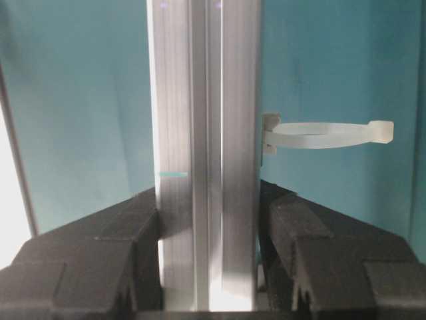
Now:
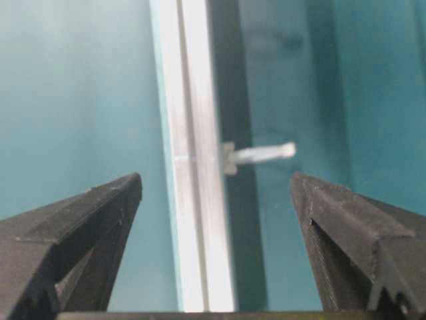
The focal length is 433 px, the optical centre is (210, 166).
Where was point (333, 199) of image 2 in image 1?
on the gripper
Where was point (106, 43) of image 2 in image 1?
out of view
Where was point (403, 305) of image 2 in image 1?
on the gripper
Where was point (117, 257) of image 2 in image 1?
on the gripper
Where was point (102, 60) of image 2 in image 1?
out of view
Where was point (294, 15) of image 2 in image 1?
out of view
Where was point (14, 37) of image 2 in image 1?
out of view
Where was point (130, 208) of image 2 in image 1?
on the gripper
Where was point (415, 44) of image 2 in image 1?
out of view
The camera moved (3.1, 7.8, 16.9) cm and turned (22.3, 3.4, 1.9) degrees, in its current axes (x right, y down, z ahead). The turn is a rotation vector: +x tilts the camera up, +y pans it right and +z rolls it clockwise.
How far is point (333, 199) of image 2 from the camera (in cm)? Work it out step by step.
Same point in image 1: it moves with the camera, so can't triangulate
Depth ≈ 11.7 cm
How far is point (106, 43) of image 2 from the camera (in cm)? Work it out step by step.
Same point in image 1: out of view, so can't triangulate
Depth ≈ 31.6 cm
